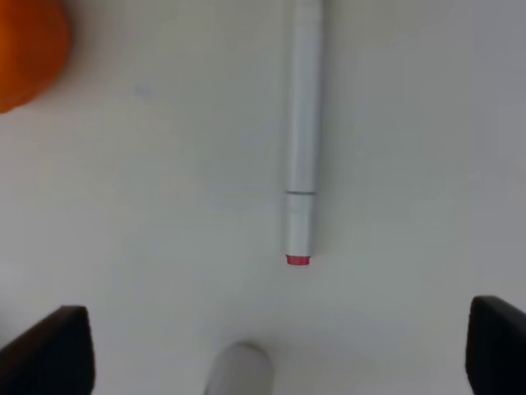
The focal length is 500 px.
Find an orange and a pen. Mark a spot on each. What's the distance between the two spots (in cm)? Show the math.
Orange: pixel (25, 49), depth ≈ 20.7 cm
Pen: pixel (303, 132), depth ≈ 25.0 cm
Offset across the image ≈ 12.0 cm
Depth offset = 25.0 - 20.7 = 4.3 cm
Distance = √(offset across the image² + depth offset²) = √(12.0² + 4.3²) = 12.7 cm
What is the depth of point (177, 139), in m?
0.26
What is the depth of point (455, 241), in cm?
26.9
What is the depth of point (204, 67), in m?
0.26
